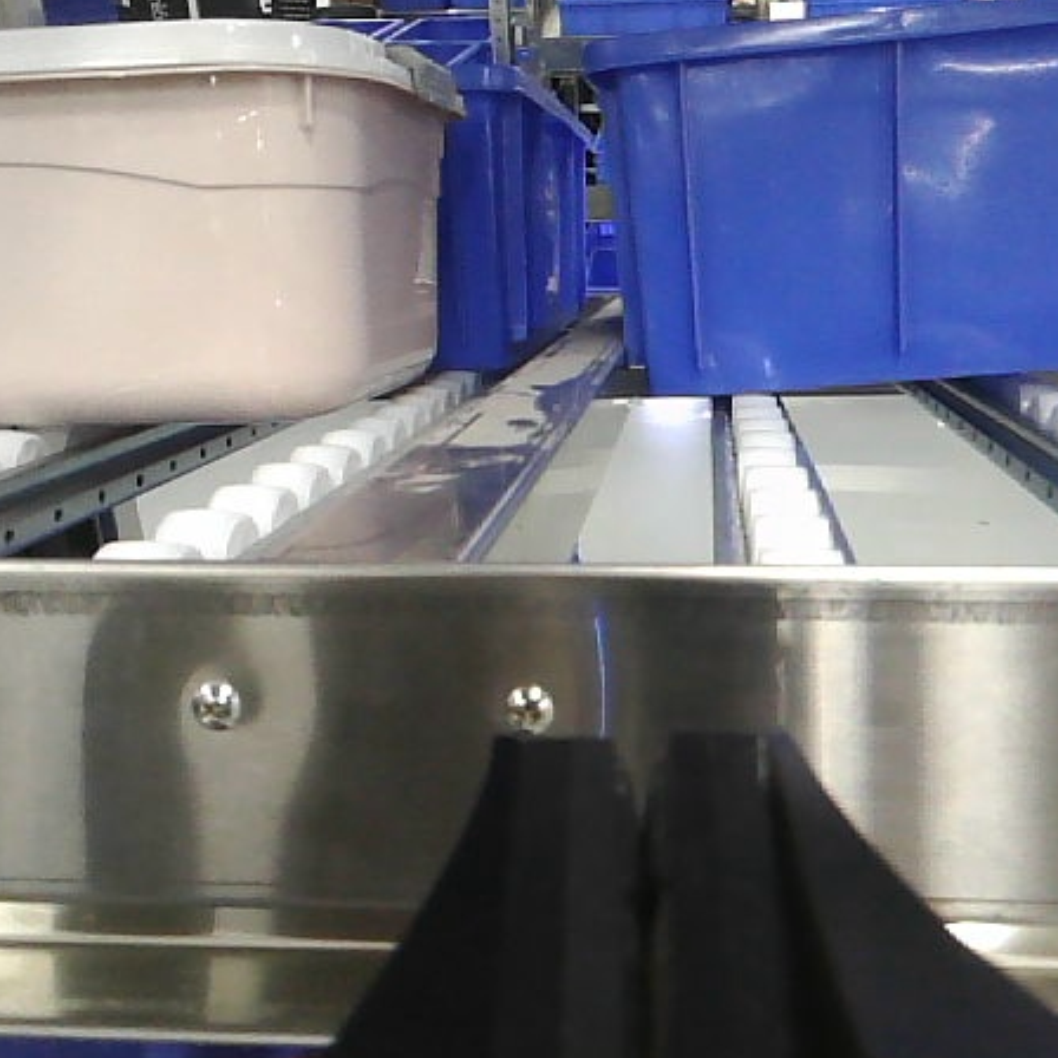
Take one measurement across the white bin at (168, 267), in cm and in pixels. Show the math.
True size ≈ 14.9 cm
Opposite edges: (168, 22), (168, 419)
Size in the image = 419 - 22 = 397 px
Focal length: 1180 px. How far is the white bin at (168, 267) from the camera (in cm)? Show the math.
Depth = focal length * true size / size in the image = 1180 * 14.9 / 397 = 44.3 cm
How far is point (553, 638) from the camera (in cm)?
20.6
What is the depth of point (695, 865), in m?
0.093
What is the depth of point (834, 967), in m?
0.077
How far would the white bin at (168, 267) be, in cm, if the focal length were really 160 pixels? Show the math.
Depth = focal length * true size / size in the image = 160 * 14.9 / 397 = 6.0 cm
